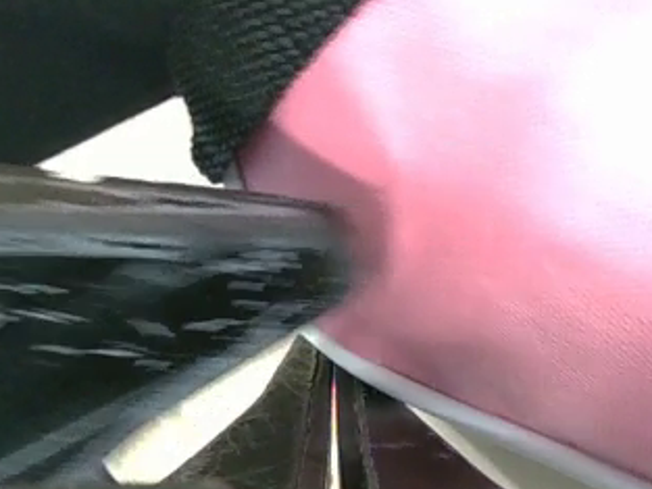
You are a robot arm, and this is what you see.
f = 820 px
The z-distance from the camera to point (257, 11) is 3.9 inches.
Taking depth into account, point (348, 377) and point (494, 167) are 1.7 inches apart.
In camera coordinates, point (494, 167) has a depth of 3.2 inches.
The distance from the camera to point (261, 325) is 3.5 inches.
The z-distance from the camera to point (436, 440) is 3.6 inches.
